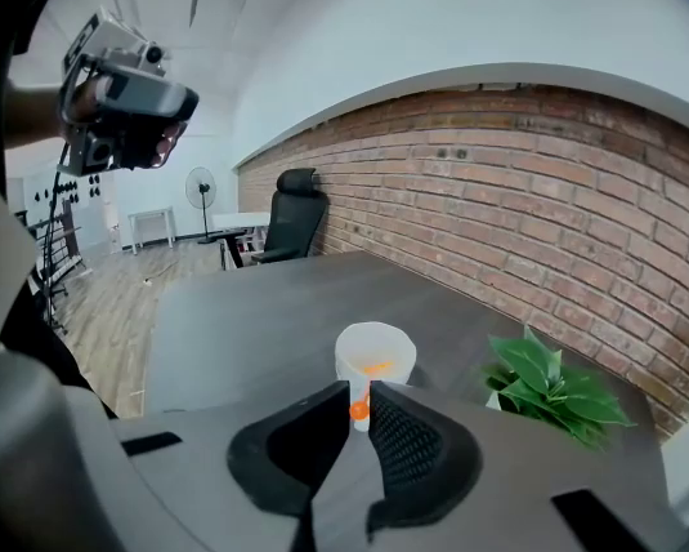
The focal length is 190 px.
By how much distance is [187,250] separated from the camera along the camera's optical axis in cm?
294.6

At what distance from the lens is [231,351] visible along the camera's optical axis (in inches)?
12.02

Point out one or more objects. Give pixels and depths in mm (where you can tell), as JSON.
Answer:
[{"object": "cup", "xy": [375, 347], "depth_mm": 269}, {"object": "stick", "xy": [358, 405]}]

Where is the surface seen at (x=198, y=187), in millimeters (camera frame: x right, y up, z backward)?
(-2750, 1665, -3117)

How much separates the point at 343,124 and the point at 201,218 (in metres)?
3.720

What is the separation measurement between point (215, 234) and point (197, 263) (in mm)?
1832

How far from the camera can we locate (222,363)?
11.03 inches

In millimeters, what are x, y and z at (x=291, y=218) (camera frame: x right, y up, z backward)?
(-348, 376, -1252)

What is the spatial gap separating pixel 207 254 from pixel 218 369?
3.232 meters

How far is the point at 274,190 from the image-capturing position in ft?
5.892

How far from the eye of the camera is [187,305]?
1.353 feet

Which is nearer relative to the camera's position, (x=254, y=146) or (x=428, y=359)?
(x=428, y=359)

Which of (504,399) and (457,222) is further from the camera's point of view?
(457,222)

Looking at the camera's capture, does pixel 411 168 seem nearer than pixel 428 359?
No

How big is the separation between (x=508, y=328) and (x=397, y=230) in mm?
529

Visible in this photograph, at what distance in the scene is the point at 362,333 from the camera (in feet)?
0.880

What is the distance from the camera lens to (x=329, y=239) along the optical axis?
1.163 meters

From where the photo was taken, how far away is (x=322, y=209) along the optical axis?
1.088m
